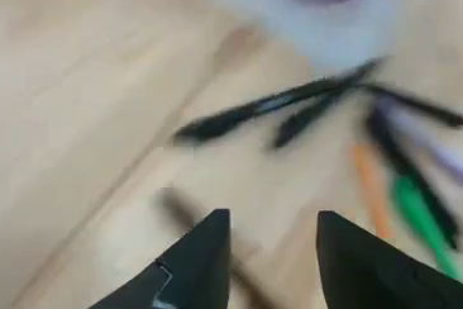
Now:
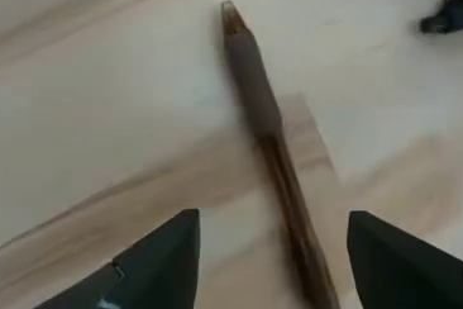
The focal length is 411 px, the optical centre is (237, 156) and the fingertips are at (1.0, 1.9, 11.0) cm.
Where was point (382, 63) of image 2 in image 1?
[259, 176]
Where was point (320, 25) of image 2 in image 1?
[216, 172]
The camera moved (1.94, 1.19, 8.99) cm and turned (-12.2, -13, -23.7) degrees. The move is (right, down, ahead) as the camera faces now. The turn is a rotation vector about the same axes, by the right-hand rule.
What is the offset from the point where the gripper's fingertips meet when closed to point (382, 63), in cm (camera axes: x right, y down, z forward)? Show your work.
In image 1: (259, 176)
Lens distortion: small
Without the rotation = (259, 176) rotated by (12.2, 13, 23.7) degrees = (362, 117)
Parallax in y = 117 - 63 = 54 px
Pixels from centre = 117 - 156 = -39 px
Depth = (focal length * move down - pixels from centre * move ahead) / parallax = (411 * 1.19 - (-39) * 8.99) / 54 = (489.09 - (-350.61)) / 54 = 839.7 / 54 = 15.6 cm
Right of the camera = (x - centre x) * depth / focal length = (382 - 237) * 15.6 / 411 = 5.5 cm
Down from the camera = (y - centre y) * depth / focal length = (63 - 156) * 15.6 / 411 = -3.5 cm
From the fingertips = (right, down, depth) - fingertips = (5.5, -3.5, 15.6) - (1.0, 1.9, 11.0) = (4.5, -5.4, 4.6) cm
Would the fingertips close on that exact spot? no
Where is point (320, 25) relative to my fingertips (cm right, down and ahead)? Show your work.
In image 1: (216, 172)
Lens distortion: small
Without the rotation = (216, 172) rotated by (12.2, 13, 23.7) degrees = (322, 95)
Parallax in y = 95 - 25 = 70 px
Pixels from centre = 95 - 156 = -61 px
Depth = (focal length * move down - pixels from centre * move ahead) / parallax = (411 * 1.19 - (-61) * 8.99) / 70 = (489.09 - (-548.39)) / 70 = 1037.48 / 70 = 14.8 cm
Right of the camera = (x - centre x) * depth / focal length = (320 - 237) * 14.8 / 411 = 3.0 cm
Down from the camera = (y - centre y) * depth / focal length = (25 - 156) * 14.8 / 411 = -4.7 cm
From the fingertips = (right, down, depth) - fingertips = (3.0, -4.7, 14.8) - (1.0, 1.9, 11.0) = (2.0, -6.6, 3.8) cm
Would the fingertips close on that exact spot? no
